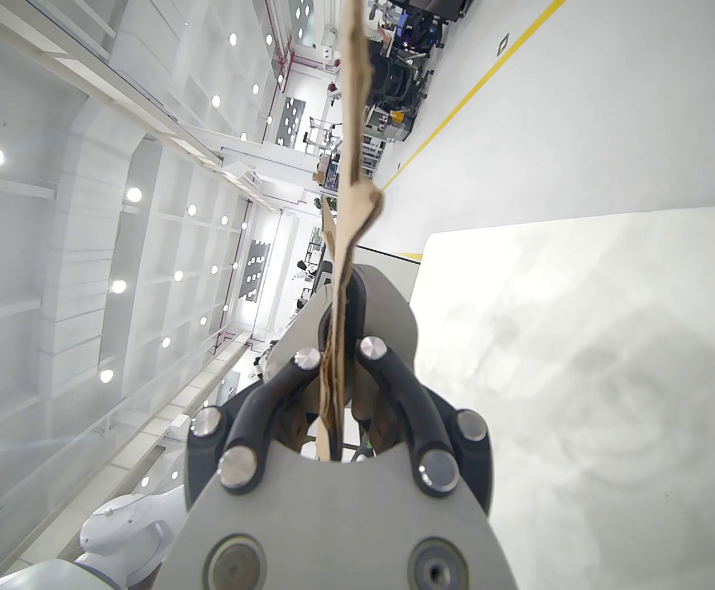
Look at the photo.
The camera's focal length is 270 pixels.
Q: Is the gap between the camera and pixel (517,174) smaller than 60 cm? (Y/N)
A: N
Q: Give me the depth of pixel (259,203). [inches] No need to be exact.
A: 284
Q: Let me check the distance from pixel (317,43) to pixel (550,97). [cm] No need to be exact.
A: 736
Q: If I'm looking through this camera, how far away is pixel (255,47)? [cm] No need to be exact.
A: 523
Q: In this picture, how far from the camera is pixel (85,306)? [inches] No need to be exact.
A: 150
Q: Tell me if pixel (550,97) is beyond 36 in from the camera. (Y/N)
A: Y
